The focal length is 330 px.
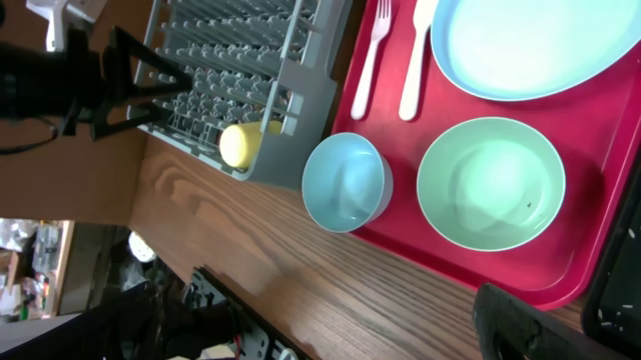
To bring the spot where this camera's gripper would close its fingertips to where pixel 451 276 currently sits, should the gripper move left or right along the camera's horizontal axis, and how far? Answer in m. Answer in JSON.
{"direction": "right", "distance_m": 0.133}

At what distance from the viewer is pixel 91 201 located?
2.714 feet

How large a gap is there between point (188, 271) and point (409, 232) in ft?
1.622

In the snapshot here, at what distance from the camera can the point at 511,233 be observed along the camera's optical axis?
293 millimetres

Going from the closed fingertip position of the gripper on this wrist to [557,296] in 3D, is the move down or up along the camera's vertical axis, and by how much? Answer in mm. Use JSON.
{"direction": "down", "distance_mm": 64}

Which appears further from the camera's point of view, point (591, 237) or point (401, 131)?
point (401, 131)

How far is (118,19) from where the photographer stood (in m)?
0.795

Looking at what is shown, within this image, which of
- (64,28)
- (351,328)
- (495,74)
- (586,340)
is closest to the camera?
(586,340)

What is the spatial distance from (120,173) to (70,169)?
10.9 centimetres

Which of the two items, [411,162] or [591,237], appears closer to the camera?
[591,237]

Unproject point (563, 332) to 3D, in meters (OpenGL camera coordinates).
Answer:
(0.050, -0.031, -0.065)

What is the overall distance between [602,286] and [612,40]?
202 millimetres

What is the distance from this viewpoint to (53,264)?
1.597m

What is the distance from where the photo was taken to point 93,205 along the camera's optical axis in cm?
83.1

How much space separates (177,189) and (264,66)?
36.9 centimetres

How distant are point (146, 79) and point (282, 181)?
1.609 feet

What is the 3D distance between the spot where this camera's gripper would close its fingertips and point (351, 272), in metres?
0.338

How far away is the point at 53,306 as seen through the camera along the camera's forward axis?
61.91 inches

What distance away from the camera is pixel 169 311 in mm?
423

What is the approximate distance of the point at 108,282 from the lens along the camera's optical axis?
211.4 cm

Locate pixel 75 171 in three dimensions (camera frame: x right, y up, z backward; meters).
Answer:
(-0.594, 0.018, -0.790)

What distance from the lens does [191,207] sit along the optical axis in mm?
691

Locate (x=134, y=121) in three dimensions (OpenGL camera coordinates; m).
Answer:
(-0.207, 0.065, -0.366)

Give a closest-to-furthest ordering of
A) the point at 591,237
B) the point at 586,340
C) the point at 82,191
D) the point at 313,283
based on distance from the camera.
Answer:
1. the point at 586,340
2. the point at 591,237
3. the point at 313,283
4. the point at 82,191

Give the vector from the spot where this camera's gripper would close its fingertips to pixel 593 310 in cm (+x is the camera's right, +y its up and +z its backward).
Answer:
(21.6, -6.9, -15.7)

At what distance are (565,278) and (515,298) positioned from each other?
259mm

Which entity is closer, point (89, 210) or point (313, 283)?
point (313, 283)
